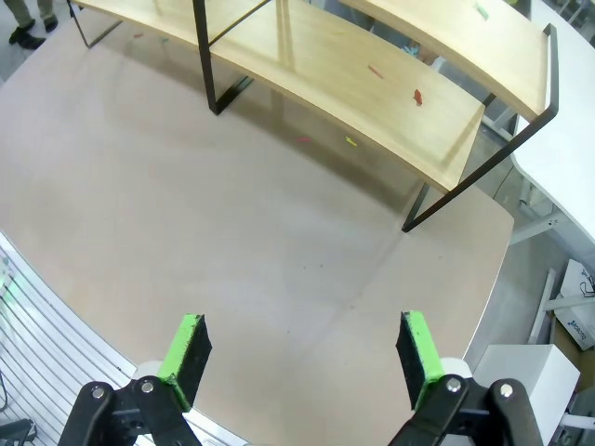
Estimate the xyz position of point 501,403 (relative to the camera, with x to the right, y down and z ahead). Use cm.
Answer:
(5.6, 4.8, 7.2)

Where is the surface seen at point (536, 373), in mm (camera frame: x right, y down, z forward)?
(806, 486, 858)

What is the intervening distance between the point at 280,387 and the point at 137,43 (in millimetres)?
624

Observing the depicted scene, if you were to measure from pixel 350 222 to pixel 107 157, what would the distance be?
0.38m

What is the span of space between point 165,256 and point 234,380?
7.63 inches

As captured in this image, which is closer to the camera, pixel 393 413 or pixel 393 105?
pixel 393 105

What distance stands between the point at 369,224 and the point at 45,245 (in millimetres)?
502

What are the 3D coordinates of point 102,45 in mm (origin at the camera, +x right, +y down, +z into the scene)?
(-372, -351, 496)

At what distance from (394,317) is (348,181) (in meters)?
0.21

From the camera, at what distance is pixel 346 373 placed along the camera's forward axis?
0.43m

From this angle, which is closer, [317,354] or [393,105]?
[393,105]

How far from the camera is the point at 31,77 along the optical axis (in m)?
0.47

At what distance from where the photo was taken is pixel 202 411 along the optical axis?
405 millimetres

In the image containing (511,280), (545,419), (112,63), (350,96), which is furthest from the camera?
(511,280)

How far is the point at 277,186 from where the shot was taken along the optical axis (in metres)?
0.47

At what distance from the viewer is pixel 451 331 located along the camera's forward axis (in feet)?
1.50

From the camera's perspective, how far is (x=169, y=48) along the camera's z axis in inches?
19.85

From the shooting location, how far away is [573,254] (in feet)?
4.53

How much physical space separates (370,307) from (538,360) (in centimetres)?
91.6

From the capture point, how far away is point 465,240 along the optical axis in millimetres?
487

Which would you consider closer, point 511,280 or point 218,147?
point 218,147

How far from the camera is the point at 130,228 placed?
1.448 ft

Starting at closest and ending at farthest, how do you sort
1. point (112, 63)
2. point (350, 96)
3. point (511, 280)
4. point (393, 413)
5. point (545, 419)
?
1. point (350, 96)
2. point (393, 413)
3. point (112, 63)
4. point (545, 419)
5. point (511, 280)
